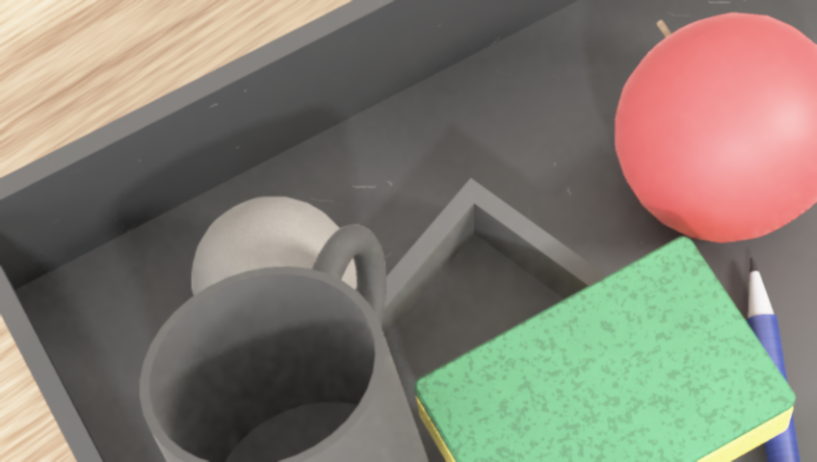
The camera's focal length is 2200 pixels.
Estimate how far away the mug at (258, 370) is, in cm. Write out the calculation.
True size ≈ 7.6 cm
Edges: (140, 396), (387, 343)
Apparent size = √((387 − 140)² + (396 − 343)²) = 253 px
Distance from the camera = focal length × true size ÷ apparent size = 2200 × 7.6 ÷ 253 = 66.1 cm
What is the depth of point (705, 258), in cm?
79.0
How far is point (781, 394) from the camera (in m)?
0.705
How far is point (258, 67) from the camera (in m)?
0.743
